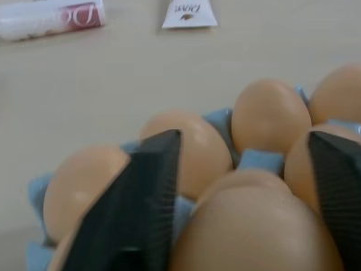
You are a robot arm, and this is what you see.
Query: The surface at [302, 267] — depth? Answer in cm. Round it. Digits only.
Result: 7
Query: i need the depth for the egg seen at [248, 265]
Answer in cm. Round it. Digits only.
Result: 7
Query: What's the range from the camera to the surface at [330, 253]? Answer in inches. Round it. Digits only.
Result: 3
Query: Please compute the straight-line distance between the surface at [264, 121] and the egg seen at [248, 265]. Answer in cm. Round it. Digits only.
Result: 10
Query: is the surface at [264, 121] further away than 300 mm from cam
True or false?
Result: False
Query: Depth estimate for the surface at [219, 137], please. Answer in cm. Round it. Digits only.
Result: 16
